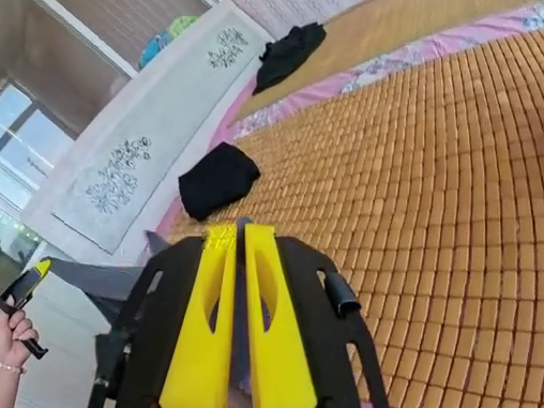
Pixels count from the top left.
<question>In the real world, how wide is the black cloth at (223, 174)? Answer in a sentence.</question>
<answer>The black cloth at (223, 174) has a width of 0.268 m.</answer>
<question>Along the viewing direction, how far away is the black cloth at (223, 174)? Answer in a sentence.</question>
<answer>The distance between the lens and the black cloth at (223, 174) is 0.966 m.</answer>
